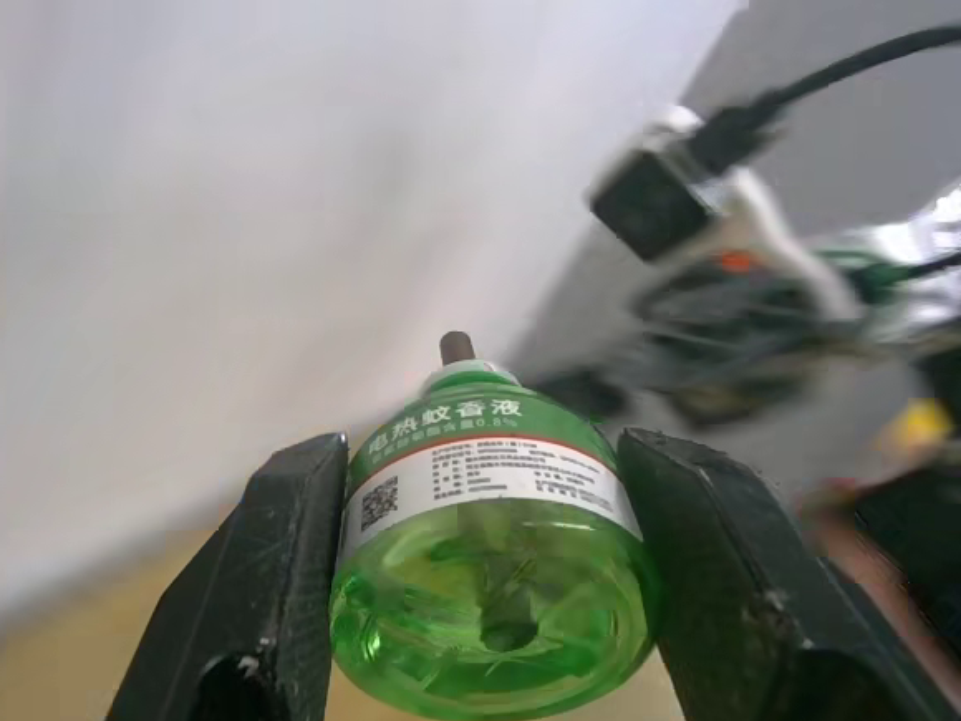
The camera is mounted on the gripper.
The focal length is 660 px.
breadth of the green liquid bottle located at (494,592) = 4.5 cm
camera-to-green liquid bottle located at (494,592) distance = 7.6 cm
